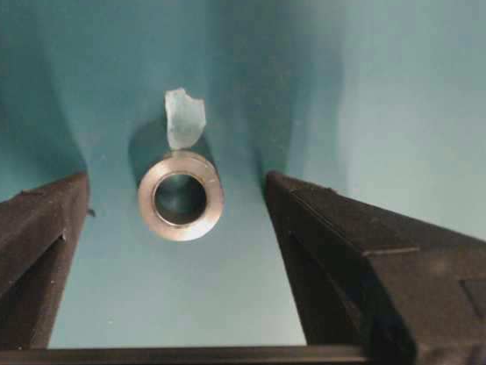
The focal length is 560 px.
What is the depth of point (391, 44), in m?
0.16
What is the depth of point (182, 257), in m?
0.18
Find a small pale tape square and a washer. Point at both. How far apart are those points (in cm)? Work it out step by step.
Small pale tape square: at (185, 118), depth ≈ 16.8 cm
Washer: at (181, 195), depth ≈ 17.3 cm
Gap across the image ≈ 2.4 cm
Depth gap = 17.3 − 16.8 = 0.5 cm
Straight-line distance = √(gap across the image² + depth gap²) = √(2.4² + 0.5²) = 2.5 cm
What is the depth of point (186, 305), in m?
0.18
